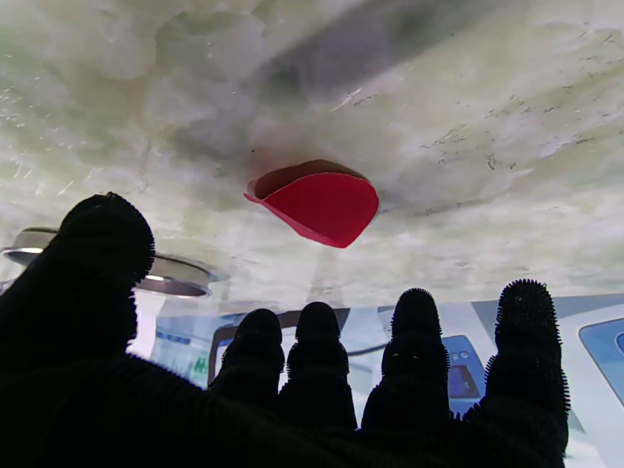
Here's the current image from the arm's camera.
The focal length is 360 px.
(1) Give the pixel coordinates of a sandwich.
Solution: Not in the image.
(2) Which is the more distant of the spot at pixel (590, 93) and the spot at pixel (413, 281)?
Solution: The spot at pixel (413, 281).
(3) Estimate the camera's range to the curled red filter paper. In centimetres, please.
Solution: 19.2 centimeters.
